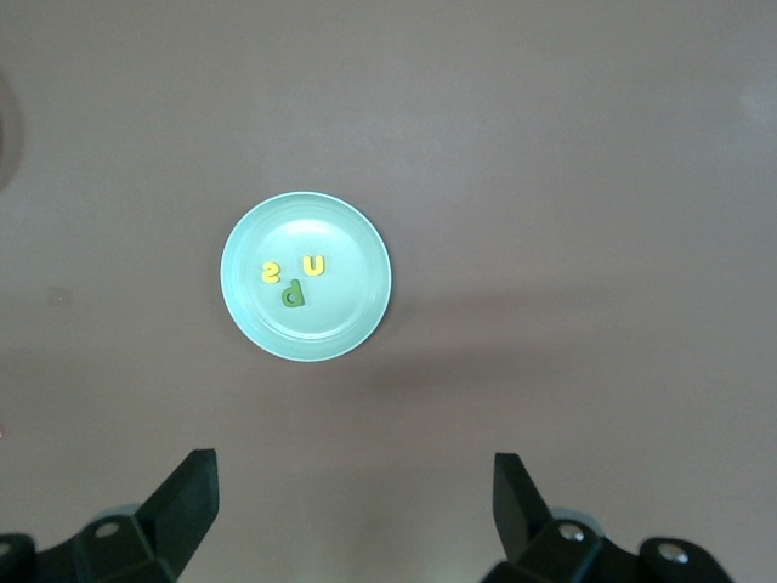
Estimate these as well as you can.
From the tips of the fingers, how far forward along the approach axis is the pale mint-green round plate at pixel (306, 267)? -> 15.9 inches
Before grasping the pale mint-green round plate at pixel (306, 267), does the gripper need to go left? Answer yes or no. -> yes
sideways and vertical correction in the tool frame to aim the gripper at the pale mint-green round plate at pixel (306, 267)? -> 3.4 inches to the left, 1.7 inches up
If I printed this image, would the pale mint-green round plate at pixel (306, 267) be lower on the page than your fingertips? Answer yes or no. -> no
